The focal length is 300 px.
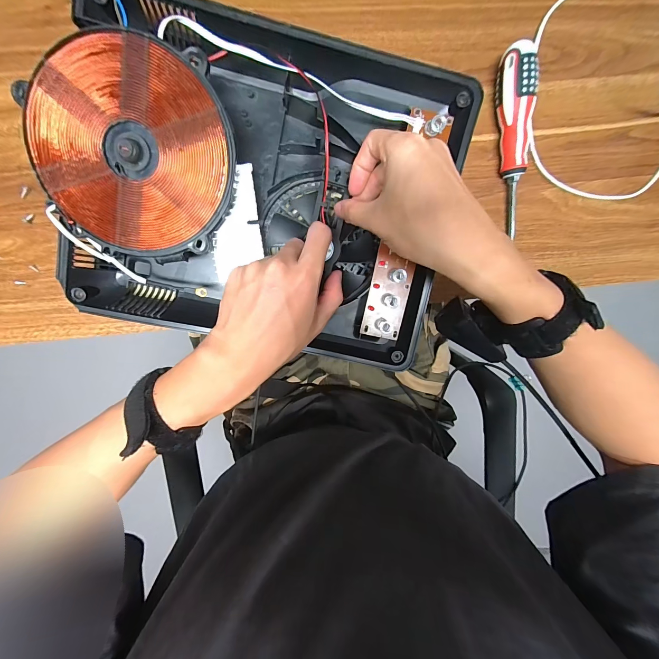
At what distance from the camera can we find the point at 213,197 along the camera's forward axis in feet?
0.83

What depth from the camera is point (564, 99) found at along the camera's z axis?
326 mm

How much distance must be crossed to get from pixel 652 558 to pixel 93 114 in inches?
20.05

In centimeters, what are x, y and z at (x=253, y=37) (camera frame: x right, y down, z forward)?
(-6.4, -24.9, 25.4)

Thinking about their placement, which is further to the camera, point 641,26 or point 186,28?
point 641,26

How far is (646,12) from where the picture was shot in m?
0.32

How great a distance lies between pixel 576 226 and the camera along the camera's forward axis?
0.35 meters

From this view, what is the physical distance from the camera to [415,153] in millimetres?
201

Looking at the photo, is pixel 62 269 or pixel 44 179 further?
pixel 62 269

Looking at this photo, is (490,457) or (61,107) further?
(490,457)

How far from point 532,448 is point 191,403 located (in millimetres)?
550

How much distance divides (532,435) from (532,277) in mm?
434

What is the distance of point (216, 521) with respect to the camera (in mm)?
300

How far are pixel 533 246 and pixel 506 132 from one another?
0.416 ft

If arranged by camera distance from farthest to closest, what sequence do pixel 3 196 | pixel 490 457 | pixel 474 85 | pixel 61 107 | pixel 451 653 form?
pixel 490 457, pixel 3 196, pixel 474 85, pixel 61 107, pixel 451 653

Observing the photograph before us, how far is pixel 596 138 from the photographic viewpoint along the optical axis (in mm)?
336

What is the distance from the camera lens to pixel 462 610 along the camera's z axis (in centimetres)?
19.5

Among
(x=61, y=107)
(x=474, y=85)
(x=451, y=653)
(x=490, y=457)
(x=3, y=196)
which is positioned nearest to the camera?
(x=451, y=653)

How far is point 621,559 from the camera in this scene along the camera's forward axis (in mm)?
210

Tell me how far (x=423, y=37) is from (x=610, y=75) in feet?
0.71

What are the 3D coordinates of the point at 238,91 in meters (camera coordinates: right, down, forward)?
(-0.087, -0.229, 0.287)

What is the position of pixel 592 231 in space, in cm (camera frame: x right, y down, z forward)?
(31.2, -11.7, 35.4)

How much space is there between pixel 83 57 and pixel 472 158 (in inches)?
14.01
